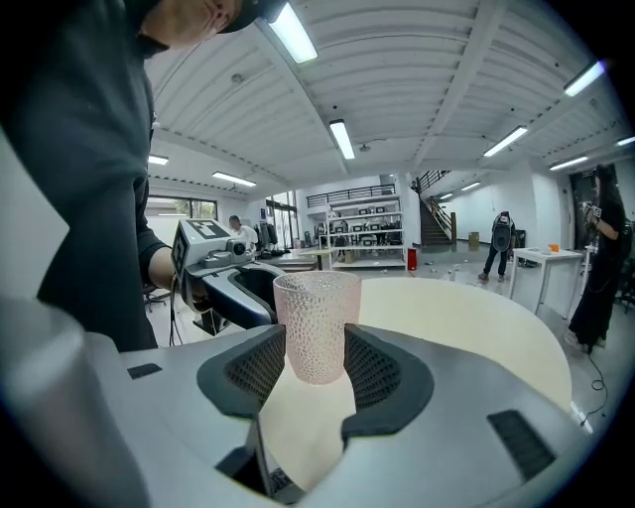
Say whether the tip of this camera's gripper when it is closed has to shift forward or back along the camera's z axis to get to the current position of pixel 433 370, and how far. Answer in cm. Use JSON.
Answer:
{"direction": "back", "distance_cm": 5.9}

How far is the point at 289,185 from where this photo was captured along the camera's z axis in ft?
15.562

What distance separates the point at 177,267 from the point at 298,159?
12.523ft

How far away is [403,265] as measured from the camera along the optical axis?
342.2 centimetres

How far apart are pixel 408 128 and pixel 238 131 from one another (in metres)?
3.033

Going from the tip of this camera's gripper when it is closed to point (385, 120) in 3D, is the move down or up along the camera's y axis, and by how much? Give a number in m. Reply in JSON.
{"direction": "up", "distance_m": 2.273}

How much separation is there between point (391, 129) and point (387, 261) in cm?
311.5

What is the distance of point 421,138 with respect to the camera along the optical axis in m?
2.322

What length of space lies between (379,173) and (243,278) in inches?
181.38

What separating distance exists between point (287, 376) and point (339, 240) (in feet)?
13.110

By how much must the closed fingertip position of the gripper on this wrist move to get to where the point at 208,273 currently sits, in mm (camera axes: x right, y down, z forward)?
(-116, -26, 46)

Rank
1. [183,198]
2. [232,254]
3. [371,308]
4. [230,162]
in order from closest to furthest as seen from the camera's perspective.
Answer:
[232,254], [371,308], [230,162], [183,198]

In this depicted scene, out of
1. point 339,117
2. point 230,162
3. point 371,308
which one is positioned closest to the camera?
point 371,308

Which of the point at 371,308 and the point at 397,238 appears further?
the point at 397,238

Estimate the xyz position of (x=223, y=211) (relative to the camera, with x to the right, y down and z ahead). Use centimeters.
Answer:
(-303.2, -128.6, 446.8)

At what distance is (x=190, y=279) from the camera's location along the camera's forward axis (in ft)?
0.480

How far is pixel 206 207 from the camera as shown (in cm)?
411.0

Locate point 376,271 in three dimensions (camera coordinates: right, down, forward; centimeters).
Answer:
(154.9, 52.7, 358.1)

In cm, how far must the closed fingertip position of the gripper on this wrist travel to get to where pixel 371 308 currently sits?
58.2

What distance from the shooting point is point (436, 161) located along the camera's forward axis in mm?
3065

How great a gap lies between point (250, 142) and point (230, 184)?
7.621 feet

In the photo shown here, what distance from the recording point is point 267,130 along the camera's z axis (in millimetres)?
2073

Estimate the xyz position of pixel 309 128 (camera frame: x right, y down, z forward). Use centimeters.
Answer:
(-9.8, -210.0, 215.9)

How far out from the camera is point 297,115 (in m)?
1.815

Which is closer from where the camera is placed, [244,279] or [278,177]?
[244,279]

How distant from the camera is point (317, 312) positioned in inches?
4.24

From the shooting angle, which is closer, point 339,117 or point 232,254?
point 232,254
